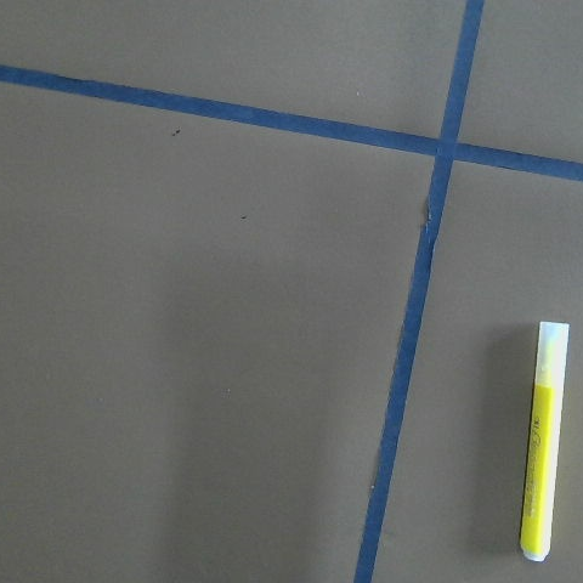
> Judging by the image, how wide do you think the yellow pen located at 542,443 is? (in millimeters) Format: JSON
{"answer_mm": 16}
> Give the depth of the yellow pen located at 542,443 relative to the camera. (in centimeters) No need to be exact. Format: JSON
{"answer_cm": 32}
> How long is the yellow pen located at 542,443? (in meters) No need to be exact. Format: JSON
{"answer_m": 0.14}
